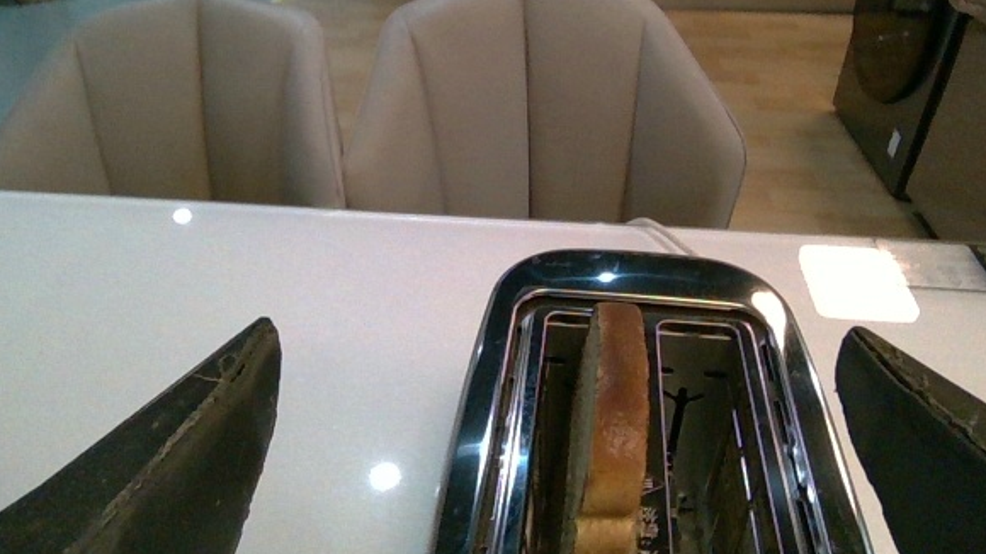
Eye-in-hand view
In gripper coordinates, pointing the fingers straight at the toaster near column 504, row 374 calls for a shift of 7 mm to the left and 150 mm down.
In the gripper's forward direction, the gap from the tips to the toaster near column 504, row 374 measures 144 mm.
